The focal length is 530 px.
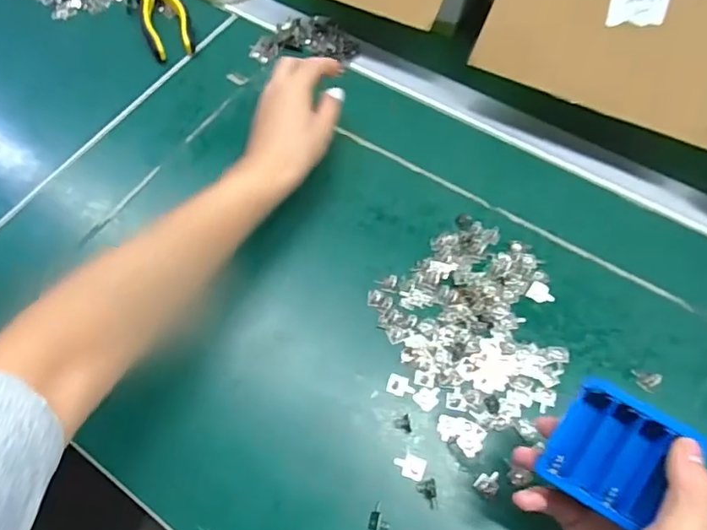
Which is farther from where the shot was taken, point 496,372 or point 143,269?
point 496,372

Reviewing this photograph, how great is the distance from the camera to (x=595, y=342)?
443 millimetres

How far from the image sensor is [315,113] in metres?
0.469

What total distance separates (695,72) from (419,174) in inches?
8.81

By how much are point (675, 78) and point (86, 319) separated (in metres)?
0.484

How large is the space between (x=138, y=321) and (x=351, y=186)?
0.239 metres

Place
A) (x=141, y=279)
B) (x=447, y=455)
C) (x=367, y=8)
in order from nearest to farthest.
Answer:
1. (x=141, y=279)
2. (x=447, y=455)
3. (x=367, y=8)

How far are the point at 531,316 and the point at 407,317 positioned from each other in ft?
0.330

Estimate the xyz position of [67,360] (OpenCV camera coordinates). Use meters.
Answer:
(-0.166, 0.056, 0.289)

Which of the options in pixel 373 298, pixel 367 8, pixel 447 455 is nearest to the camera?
pixel 447 455

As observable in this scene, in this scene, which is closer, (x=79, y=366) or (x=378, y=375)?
(x=79, y=366)

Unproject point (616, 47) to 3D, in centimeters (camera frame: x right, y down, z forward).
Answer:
(21.5, -18.0, 47.6)

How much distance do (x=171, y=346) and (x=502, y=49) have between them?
1.274 ft

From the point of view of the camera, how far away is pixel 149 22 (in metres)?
0.574

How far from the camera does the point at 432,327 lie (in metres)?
0.434

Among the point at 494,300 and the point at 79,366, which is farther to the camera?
the point at 494,300

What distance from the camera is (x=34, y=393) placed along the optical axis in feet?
0.858

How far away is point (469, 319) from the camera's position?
439 mm

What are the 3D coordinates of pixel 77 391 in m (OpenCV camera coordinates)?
(-0.162, 0.074, 0.292)

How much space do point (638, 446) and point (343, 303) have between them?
0.222 metres

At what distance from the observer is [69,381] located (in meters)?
0.288

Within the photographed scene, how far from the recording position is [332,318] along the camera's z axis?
1.428 ft

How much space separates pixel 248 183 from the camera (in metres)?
0.397
